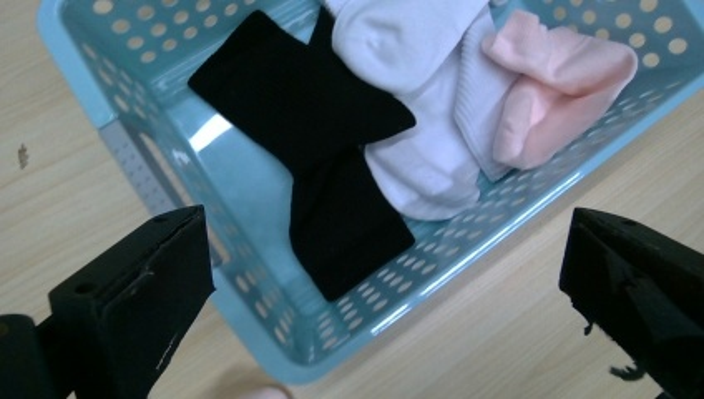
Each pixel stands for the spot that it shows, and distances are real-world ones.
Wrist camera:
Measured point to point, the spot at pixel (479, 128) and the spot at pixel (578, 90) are 0.073 m apart.
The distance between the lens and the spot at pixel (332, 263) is 0.234 m.
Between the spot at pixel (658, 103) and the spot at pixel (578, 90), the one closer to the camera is the spot at pixel (658, 103).
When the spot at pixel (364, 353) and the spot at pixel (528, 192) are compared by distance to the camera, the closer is the spot at pixel (528, 192).
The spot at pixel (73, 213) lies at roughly 0.230 m from the camera.
